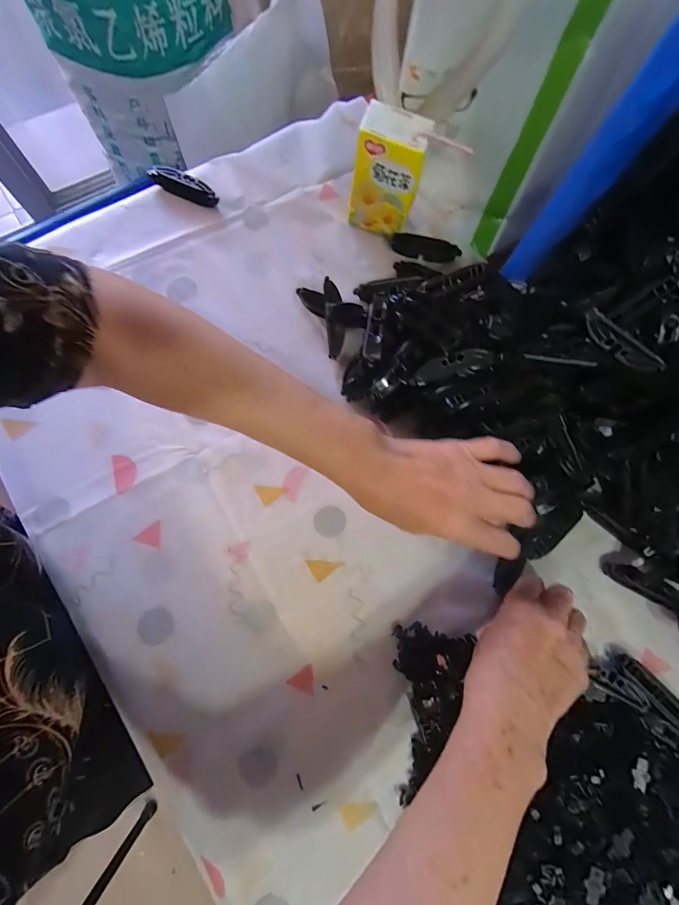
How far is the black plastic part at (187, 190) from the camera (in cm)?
43.3
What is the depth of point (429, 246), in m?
0.43
